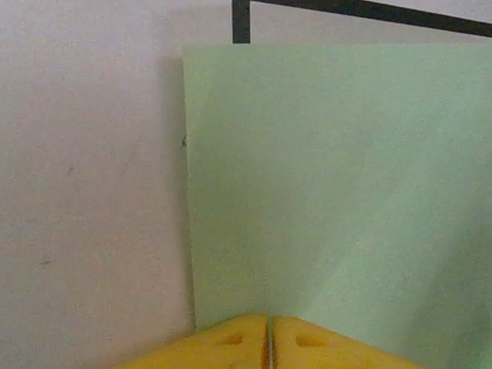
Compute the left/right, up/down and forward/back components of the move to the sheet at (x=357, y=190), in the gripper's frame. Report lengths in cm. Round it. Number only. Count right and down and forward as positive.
[+2, -2, +3]
